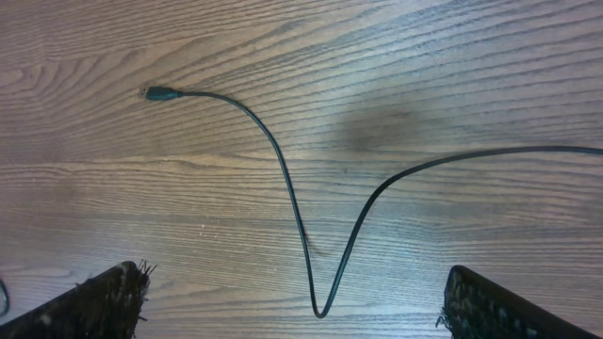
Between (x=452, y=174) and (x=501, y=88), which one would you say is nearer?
(x=501, y=88)

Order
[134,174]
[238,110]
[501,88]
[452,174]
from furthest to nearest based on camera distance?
[134,174]
[238,110]
[452,174]
[501,88]

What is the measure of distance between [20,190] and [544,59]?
2.098 ft

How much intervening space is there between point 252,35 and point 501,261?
1.017ft

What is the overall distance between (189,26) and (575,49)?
1.084ft

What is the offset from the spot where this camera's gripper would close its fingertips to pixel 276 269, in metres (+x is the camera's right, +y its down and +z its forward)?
(-0.025, 0.080, 0.248)

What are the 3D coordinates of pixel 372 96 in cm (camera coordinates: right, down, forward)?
(6.6, -6.4, 27.2)

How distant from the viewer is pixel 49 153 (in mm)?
407

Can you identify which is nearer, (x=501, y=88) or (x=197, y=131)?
(x=501, y=88)

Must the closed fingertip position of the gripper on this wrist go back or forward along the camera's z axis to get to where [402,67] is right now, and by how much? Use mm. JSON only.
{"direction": "forward", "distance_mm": 165}

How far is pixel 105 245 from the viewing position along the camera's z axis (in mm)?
415

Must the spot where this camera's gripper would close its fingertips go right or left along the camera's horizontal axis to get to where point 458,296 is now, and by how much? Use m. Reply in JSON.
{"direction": "right", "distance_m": 0.046}

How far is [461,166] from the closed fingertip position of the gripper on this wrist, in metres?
0.223

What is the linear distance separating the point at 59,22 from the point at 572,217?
556 millimetres

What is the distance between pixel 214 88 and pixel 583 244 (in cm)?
36.0

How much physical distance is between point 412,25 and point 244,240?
0.887 ft

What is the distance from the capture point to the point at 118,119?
1.183ft

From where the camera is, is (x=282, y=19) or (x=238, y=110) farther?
(x=238, y=110)

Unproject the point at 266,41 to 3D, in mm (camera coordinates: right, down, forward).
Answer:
(-31, -119, 289)

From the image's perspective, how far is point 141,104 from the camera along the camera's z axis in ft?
1.136

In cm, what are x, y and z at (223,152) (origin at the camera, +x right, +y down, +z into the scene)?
(-8.0, -1.7, 32.9)

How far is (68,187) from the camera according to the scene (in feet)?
1.347

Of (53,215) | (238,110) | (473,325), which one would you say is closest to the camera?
(473,325)

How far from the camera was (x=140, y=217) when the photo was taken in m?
0.384

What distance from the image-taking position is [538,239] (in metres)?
0.259

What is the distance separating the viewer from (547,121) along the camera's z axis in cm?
23.8

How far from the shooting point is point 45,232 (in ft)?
1.460
